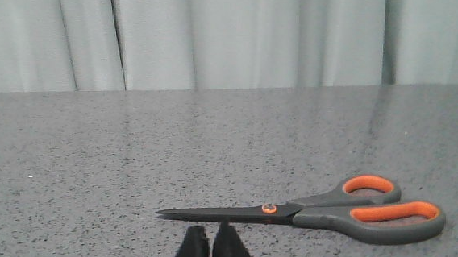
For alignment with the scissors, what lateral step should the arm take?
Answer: Approximately 0.11 m to the right.
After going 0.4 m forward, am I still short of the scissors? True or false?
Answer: false
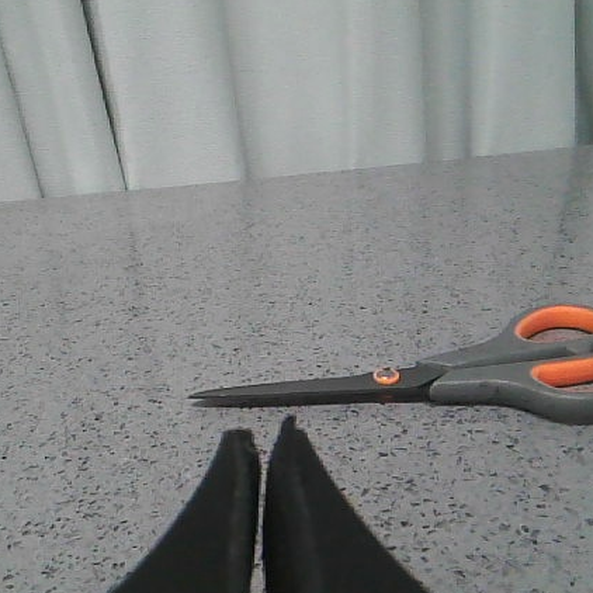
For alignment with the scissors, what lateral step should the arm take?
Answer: Approximately 0.11 m to the right.
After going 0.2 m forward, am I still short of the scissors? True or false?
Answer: false
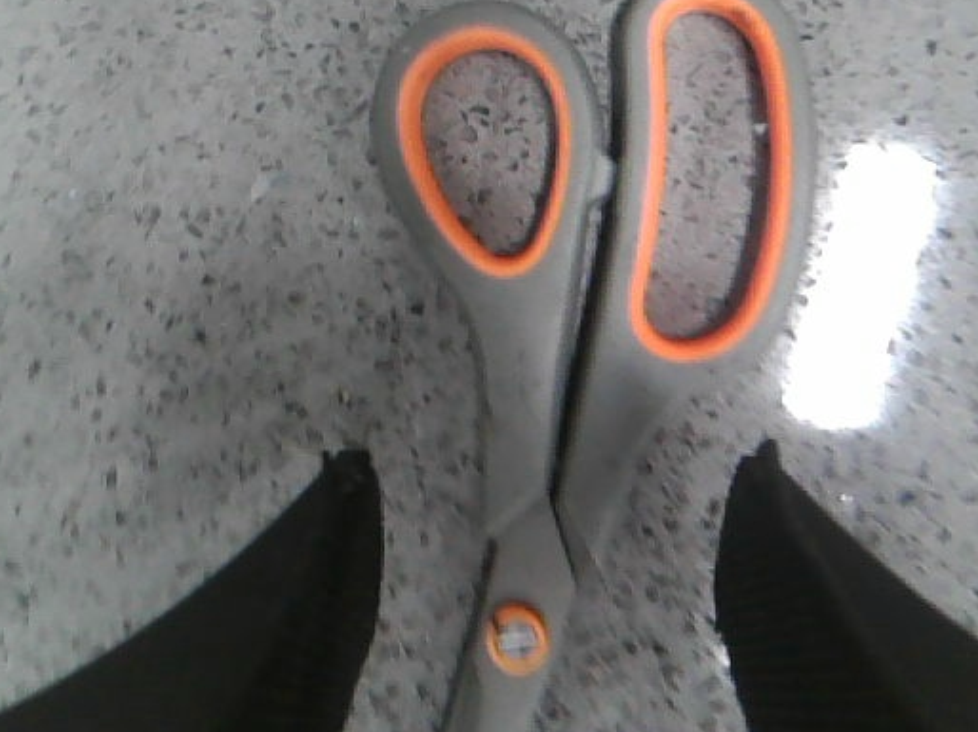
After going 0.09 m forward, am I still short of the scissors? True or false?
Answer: false
